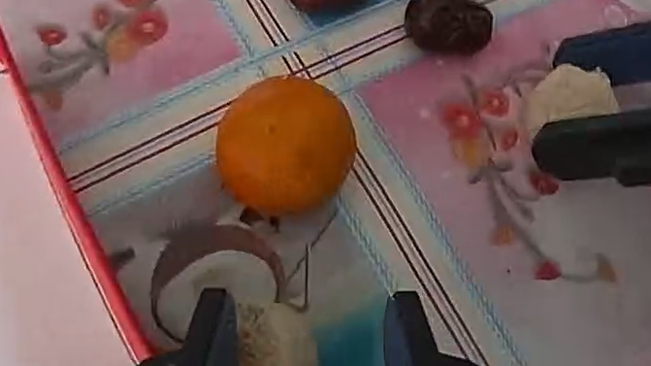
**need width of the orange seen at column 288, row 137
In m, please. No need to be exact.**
0.03 metres

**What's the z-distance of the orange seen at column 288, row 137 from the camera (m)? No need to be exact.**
0.13 metres

